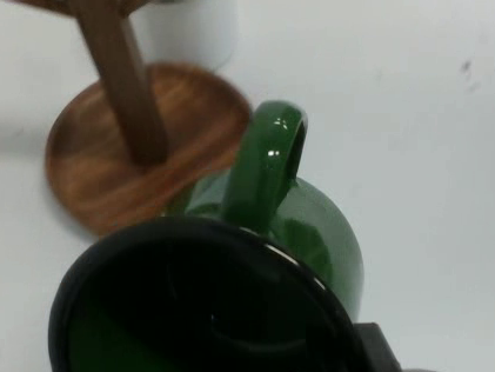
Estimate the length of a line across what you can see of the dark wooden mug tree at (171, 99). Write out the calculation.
Physical size ≈ 12.7 cm
Edges: (57, 118), (234, 89)
Size in pixels = sqrt((234 - 57)^2 + (118 - 89)^2) = 179 px
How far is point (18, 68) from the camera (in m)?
0.54
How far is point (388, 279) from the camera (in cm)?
44.2
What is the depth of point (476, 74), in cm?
49.3
